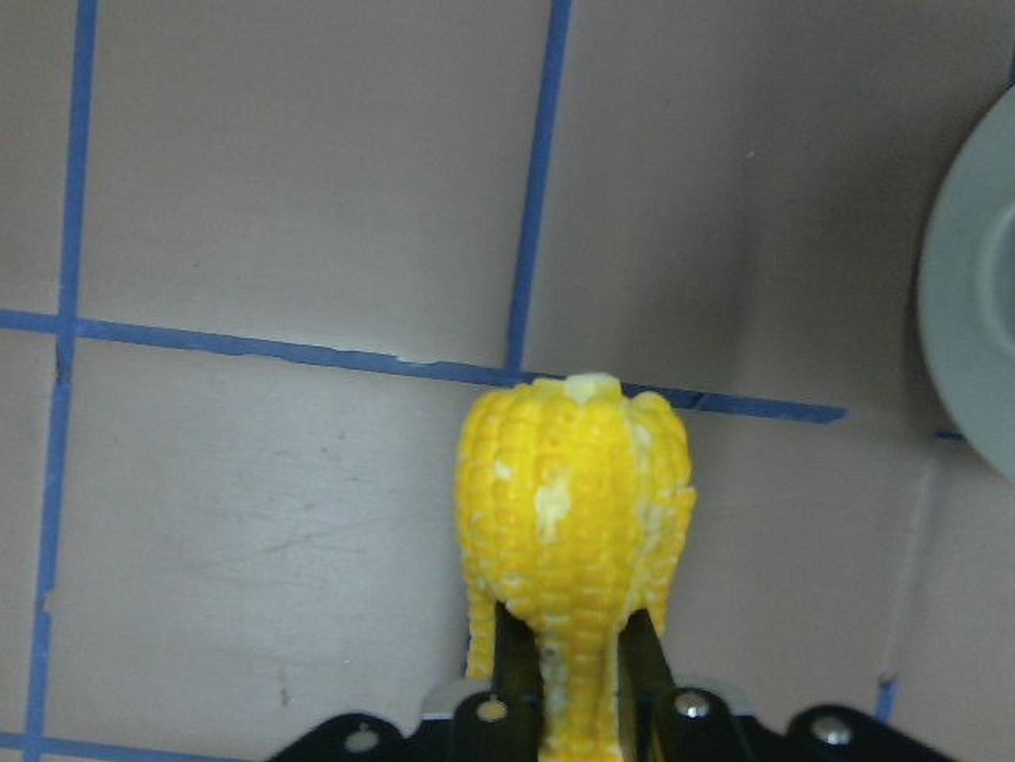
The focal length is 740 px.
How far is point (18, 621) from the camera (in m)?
0.41
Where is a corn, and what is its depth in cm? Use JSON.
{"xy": [573, 492], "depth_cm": 13.6}
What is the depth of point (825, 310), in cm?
40.3
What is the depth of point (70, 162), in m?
0.38
